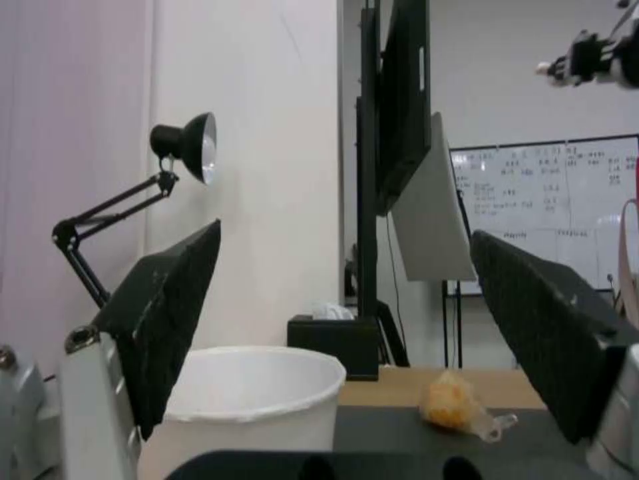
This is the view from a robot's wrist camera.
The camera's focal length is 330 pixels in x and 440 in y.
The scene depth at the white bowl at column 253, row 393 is 17.5 in.
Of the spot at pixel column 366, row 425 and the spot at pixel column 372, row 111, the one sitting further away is the spot at pixel column 372, row 111.
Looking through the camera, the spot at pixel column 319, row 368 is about 16.3 in away.
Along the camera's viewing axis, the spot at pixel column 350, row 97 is 117.6 in out.
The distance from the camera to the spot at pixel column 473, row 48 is 112.5 in.
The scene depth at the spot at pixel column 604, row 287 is 101.1 in.
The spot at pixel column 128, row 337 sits 3.1 in from the camera.
